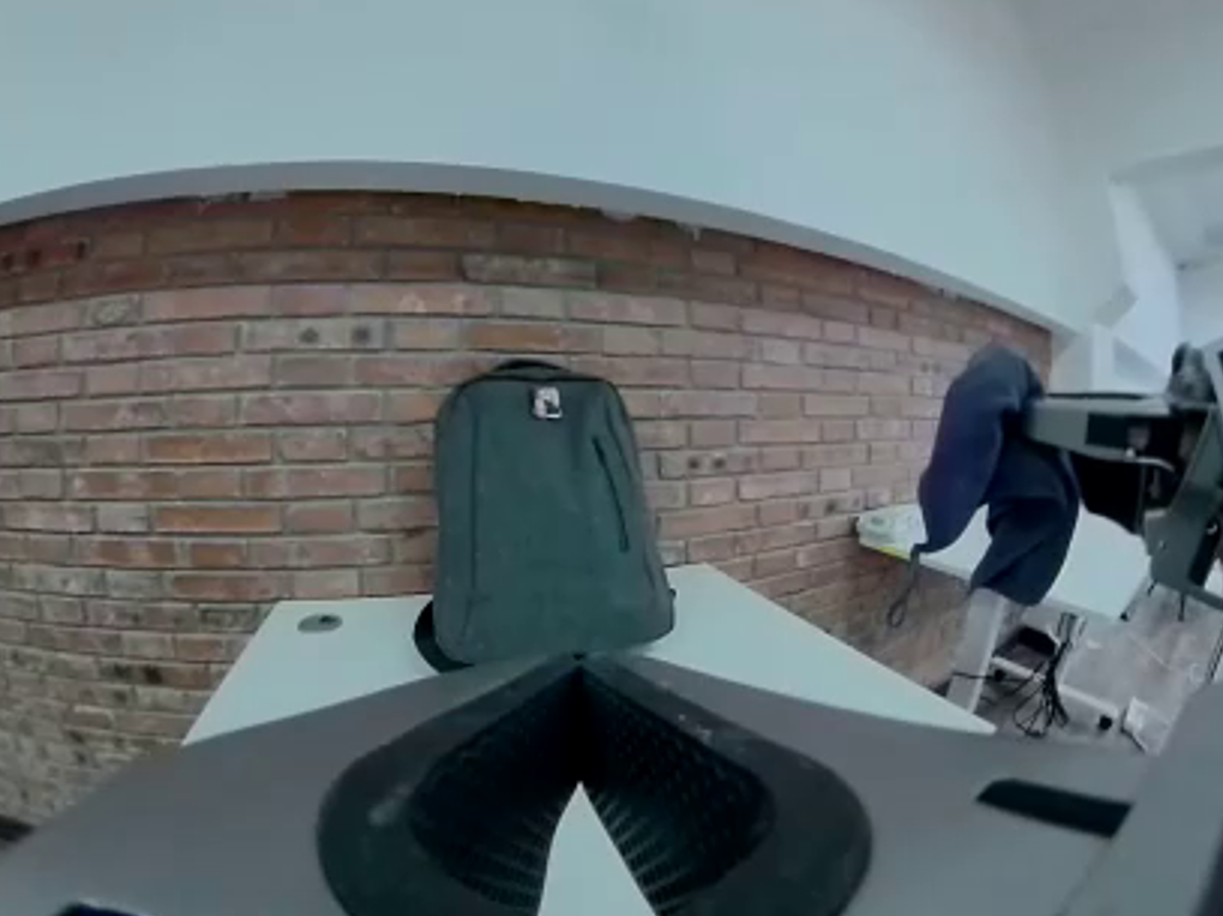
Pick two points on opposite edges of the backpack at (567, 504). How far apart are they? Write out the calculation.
Real span: about 26.2 cm
Edges: (439, 518), (645, 497)
Span in pixels = sqrt((645 - 439)^2 + (518 - 497)^2) = 207 px
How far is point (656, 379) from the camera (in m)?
0.82
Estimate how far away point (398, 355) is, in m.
0.69
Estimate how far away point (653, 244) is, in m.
0.80
